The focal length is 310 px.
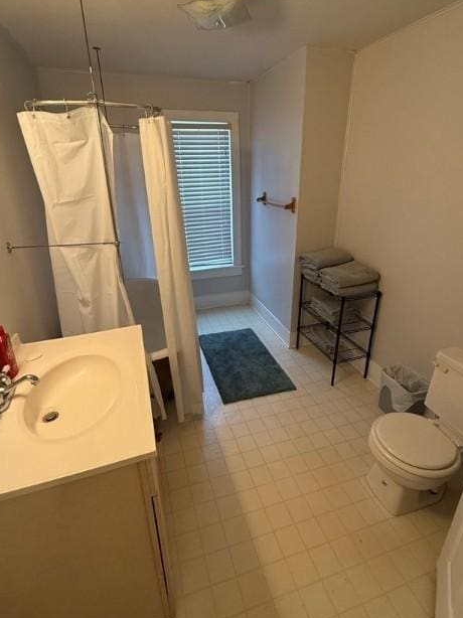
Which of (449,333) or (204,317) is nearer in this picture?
(449,333)

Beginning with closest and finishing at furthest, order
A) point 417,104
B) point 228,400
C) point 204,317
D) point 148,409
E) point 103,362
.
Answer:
point 148,409 < point 103,362 < point 417,104 < point 228,400 < point 204,317

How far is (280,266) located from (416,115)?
144 cm

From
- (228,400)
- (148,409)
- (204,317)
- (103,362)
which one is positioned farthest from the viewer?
(204,317)

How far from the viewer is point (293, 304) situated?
8.78 feet

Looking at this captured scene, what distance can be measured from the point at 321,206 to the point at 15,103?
212 centimetres

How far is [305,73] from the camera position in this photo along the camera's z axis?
6.40 ft

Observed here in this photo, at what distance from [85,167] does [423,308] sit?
2.05 meters

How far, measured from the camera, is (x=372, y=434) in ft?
5.05

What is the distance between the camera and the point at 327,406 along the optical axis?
2212 mm

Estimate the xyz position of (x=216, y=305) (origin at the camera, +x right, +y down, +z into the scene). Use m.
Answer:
(-0.17, -0.06, 3.56)

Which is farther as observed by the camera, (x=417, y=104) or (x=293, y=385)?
(x=293, y=385)

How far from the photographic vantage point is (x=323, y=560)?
4.69 ft

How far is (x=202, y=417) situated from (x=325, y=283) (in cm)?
126

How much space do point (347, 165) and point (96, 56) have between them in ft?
6.33

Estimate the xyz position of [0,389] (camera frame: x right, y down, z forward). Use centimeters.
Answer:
(-80, 27, 108)

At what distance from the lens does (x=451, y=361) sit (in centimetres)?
152

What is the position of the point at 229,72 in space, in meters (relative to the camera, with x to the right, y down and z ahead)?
(-0.01, -1.97, 2.41)

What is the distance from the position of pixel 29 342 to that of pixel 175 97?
2311 mm

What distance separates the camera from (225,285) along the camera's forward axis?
352cm

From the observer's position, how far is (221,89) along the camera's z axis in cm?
265

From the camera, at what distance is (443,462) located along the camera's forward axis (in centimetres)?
139

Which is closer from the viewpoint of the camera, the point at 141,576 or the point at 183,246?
the point at 141,576
